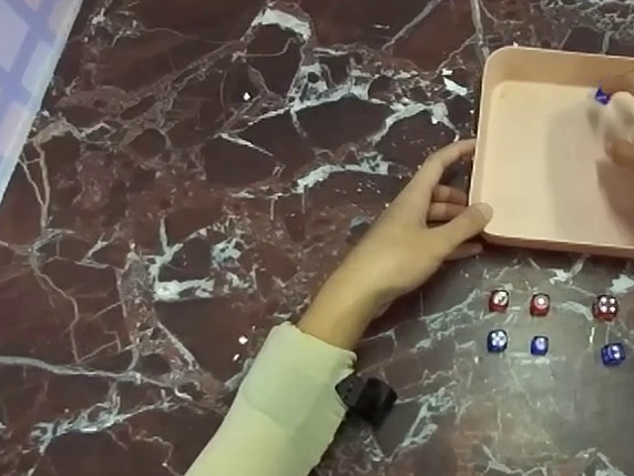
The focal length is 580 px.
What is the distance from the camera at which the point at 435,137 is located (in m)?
0.536

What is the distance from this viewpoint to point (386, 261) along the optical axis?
403 millimetres

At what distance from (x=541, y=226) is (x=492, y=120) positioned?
0.115m

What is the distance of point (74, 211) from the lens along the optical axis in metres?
0.587

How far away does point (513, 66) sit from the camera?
0.528 m

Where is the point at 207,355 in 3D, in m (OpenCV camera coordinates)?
(-0.085, 0.096, 0.510)

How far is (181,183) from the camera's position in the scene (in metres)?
0.575

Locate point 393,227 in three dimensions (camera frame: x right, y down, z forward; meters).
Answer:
(0.056, -0.008, 0.420)

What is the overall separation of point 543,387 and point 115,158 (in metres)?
0.438

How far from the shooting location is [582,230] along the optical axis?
1.533ft

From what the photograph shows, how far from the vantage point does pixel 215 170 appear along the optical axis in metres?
0.574

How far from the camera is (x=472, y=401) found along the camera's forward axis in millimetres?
443

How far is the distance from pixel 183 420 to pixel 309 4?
0.415 metres

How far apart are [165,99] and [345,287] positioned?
1.040 ft

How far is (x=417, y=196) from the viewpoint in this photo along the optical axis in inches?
17.40

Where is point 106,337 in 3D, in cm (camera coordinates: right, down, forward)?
(-16.7, 8.2, 53.4)
